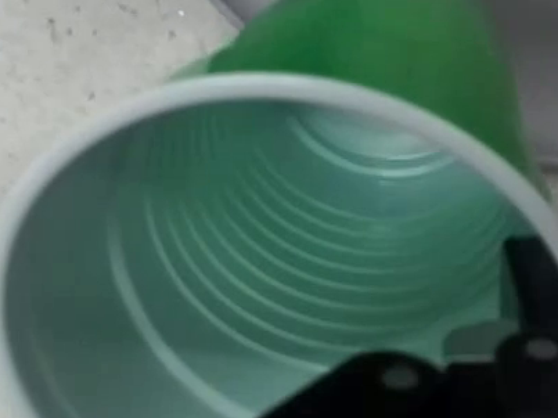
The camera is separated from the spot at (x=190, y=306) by 201 millimetres.
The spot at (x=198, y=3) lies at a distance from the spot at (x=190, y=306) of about 127 millimetres.
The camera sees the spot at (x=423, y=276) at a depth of 221 millimetres.
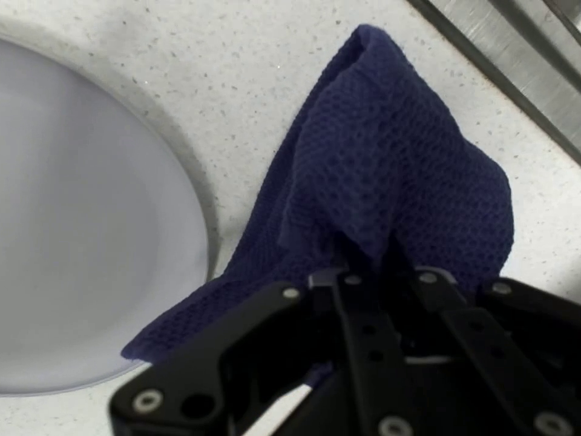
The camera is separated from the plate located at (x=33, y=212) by 268 millimetres.
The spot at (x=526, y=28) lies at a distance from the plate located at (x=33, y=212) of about 311 millimetres.
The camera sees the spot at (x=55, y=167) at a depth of 255 millimetres.
